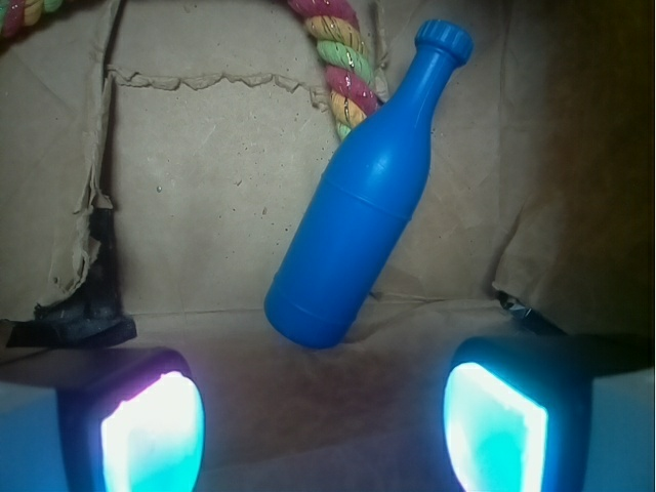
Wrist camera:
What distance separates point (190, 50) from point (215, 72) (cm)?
1.2 cm
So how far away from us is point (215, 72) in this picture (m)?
0.121 m
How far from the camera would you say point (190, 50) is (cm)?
11.9 cm
